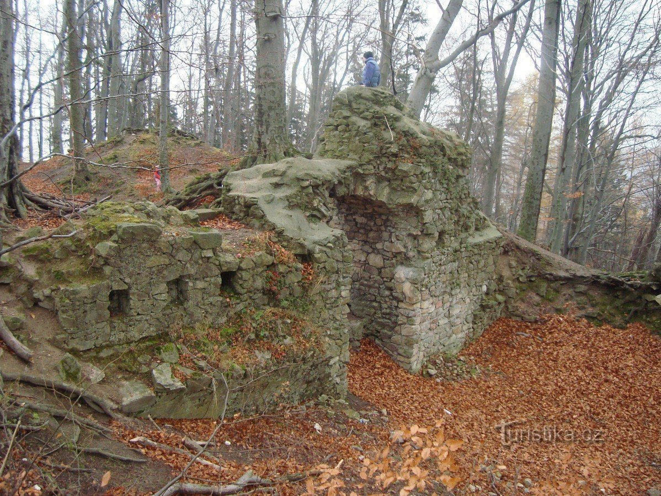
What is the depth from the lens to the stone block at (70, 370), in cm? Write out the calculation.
Opposite edges: (68, 353), (68, 381)
True size parallel to the image plane ≈ 25.4 cm
Apparent size = 381 - 353 = 28 px
Focal length ≈ 410 px
Depth = focal length × true size / apparent size = 410 × 25.4 / 28 = 371.9 cm
